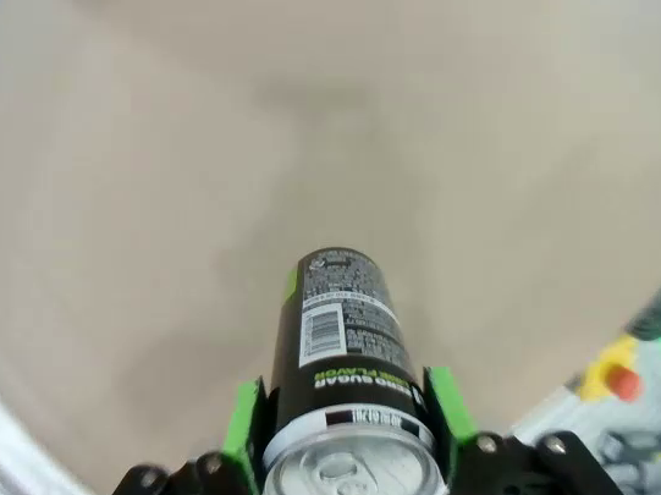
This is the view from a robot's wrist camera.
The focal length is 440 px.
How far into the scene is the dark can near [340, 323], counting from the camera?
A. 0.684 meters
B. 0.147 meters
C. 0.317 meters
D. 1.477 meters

B

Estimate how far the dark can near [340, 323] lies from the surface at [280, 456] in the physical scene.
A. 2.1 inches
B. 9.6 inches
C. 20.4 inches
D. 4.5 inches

A

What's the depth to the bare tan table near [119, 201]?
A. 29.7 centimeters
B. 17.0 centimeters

A

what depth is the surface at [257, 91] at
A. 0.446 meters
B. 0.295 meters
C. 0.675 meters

B

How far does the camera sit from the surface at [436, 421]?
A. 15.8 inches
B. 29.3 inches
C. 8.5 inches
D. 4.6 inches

D

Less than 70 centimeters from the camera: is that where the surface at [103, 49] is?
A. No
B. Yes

B

